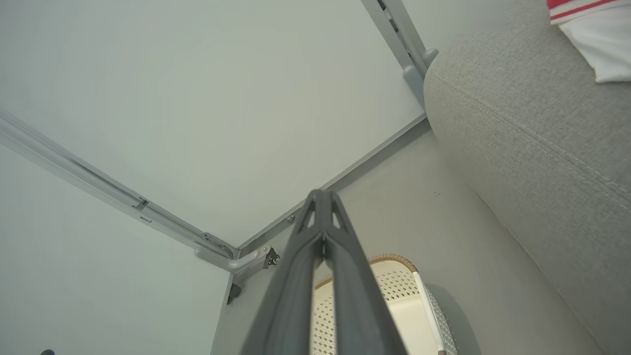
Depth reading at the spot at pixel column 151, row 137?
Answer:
Approximately 730mm
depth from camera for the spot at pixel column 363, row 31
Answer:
Approximately 606mm
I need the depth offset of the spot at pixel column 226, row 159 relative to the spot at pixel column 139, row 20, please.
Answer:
Approximately 235mm
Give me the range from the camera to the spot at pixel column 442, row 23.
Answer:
Approximately 599mm
